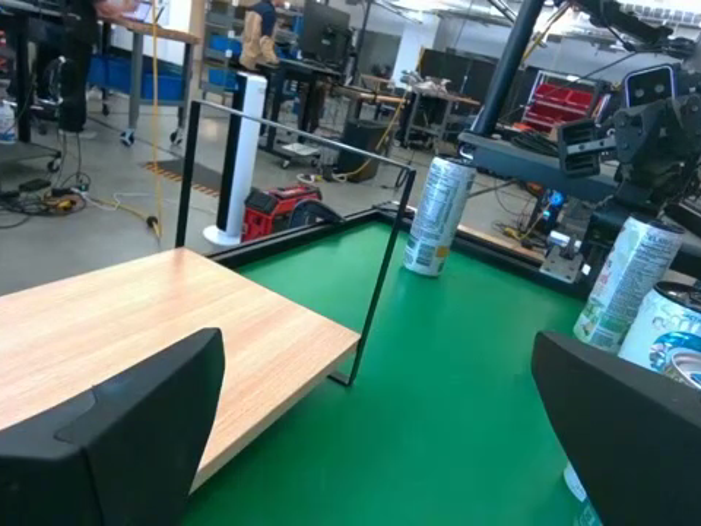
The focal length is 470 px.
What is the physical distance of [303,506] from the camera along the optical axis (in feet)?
0.88

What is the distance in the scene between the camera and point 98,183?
10.327ft

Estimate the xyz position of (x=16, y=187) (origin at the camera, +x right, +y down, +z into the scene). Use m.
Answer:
(-1.969, -0.444, 2.713)

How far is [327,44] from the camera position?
4039mm

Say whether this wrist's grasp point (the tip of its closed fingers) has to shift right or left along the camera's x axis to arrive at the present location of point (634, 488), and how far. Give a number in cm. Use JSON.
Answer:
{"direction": "right", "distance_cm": 4.0}

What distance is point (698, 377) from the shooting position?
8.92 inches

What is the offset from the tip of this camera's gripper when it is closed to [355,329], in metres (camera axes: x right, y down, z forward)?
(-0.002, 0.045, 0.354)

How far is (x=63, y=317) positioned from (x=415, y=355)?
290mm

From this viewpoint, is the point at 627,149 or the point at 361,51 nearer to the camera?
the point at 627,149

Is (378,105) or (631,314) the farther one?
(378,105)

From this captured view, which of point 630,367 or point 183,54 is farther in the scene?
point 183,54

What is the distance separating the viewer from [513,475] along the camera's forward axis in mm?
327

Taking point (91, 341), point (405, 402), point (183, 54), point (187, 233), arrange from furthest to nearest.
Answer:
point (183, 54), point (187, 233), point (405, 402), point (91, 341)

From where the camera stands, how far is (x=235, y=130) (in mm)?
2566

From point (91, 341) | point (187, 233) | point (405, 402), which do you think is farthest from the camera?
point (187, 233)

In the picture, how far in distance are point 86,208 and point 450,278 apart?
268.1cm

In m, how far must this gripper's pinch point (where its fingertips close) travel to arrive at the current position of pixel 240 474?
0.21

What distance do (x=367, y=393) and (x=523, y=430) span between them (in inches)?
5.01

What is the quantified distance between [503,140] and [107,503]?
1.23 meters

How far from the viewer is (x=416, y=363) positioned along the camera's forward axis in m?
0.43

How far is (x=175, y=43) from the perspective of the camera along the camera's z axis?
13.881 feet

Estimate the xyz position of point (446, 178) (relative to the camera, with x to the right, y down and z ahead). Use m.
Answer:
(0.116, -0.102, 0.582)

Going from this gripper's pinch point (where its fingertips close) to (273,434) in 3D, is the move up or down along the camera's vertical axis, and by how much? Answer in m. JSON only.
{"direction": "down", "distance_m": 0.094}

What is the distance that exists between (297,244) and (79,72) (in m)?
3.20

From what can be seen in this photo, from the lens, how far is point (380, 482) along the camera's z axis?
0.971 feet

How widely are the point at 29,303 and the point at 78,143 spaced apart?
388.2 cm

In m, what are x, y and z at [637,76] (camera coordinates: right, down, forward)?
(0.309, -0.200, 0.516)
